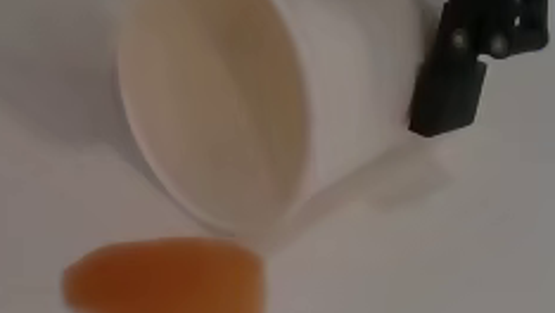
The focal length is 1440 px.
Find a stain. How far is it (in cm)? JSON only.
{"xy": [167, 288], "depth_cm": 34.8}
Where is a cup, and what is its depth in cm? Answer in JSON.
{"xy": [235, 96], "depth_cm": 35.9}
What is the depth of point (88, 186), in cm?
37.6
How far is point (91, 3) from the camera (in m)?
0.442
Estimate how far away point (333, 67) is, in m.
0.334
